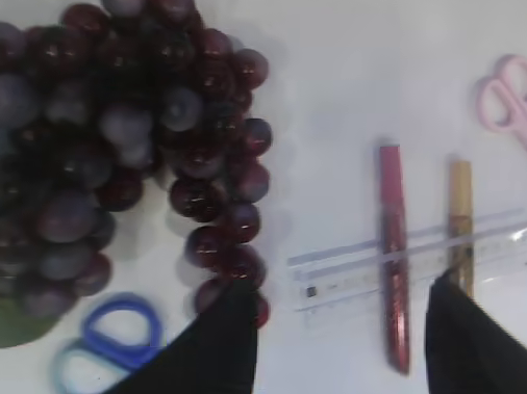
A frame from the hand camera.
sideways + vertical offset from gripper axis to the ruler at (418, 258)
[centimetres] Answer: 4.6 right, 7.6 down
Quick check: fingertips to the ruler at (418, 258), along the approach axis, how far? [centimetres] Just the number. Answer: 16.0
